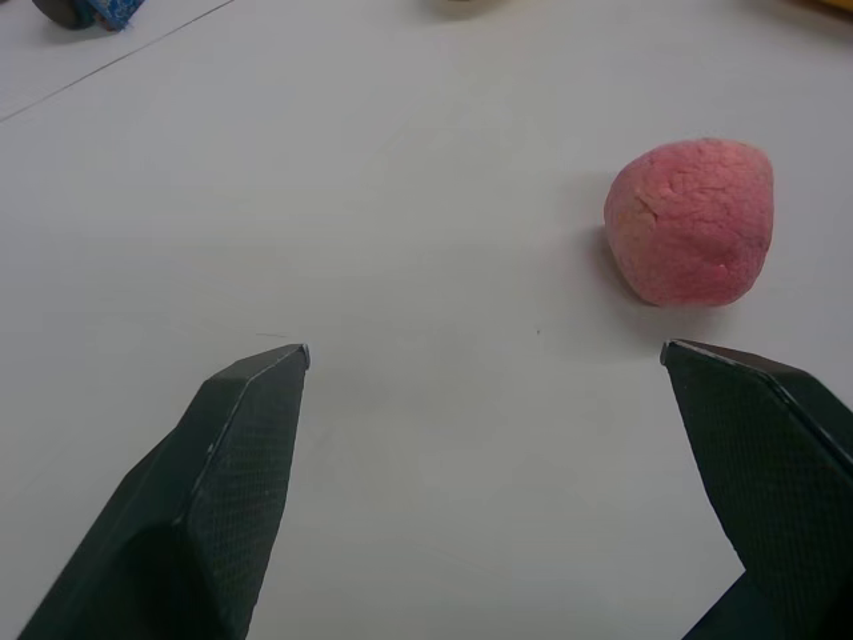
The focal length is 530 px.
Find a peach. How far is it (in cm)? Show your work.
Location: (692, 222)
Opposite edges: (604, 222), (773, 222)
Size in the image = 773 - 604 = 169 px
Actual size: about 5.7 cm
Depth = focal length * actual size / size in the image = 530 * 5.7 / 169 = 17.9 cm
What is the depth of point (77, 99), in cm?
31.9
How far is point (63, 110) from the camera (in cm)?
31.6
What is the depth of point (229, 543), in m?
0.063
